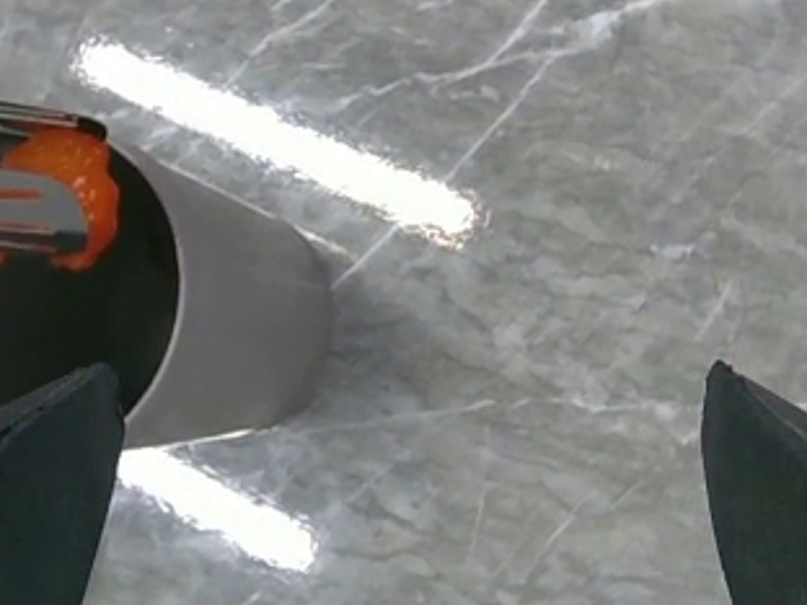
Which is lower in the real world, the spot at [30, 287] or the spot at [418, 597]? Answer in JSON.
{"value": "spot at [418, 597]"}
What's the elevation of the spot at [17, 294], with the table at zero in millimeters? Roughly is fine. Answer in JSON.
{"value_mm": 85}
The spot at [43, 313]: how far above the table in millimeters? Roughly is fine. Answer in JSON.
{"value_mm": 67}
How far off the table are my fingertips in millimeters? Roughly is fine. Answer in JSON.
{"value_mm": 286}
